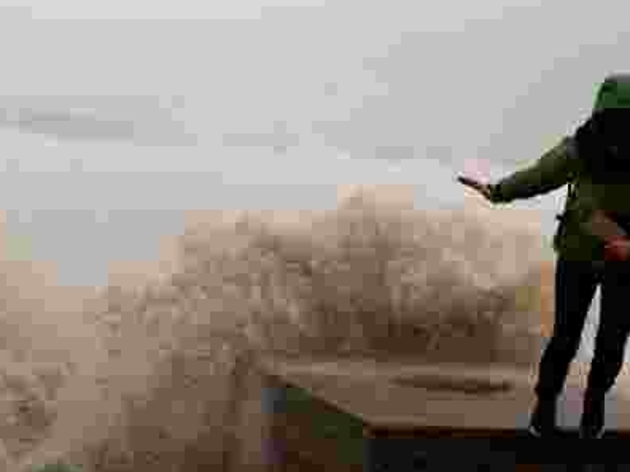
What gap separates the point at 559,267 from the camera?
5582 millimetres

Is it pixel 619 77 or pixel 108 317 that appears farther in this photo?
pixel 108 317

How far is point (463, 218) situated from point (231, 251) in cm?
178

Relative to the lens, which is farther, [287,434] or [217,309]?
[217,309]

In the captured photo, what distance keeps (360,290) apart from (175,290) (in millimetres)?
1292

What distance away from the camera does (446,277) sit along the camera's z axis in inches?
356

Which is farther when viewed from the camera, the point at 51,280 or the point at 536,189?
the point at 51,280

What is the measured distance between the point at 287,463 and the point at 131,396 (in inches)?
62.1

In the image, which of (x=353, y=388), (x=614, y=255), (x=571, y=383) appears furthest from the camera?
(x=571, y=383)

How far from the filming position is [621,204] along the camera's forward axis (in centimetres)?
533

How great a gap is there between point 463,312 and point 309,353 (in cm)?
117

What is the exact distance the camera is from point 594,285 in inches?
218

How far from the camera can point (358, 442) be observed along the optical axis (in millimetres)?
5472

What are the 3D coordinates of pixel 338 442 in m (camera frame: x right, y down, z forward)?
(0.11, 0.90, 5.79)

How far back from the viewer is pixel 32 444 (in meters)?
7.84

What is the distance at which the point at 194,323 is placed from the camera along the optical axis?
328 inches

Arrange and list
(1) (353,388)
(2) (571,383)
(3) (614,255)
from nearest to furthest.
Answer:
(3) (614,255), (1) (353,388), (2) (571,383)

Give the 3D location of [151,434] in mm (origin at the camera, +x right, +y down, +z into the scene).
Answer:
(-948, 1162, 7851)

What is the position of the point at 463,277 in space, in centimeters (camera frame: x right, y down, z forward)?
(104, 29, 904)

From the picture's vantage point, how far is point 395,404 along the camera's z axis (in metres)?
5.98

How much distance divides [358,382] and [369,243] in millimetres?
2412

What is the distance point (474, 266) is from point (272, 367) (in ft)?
7.16

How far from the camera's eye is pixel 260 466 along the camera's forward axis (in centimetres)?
729
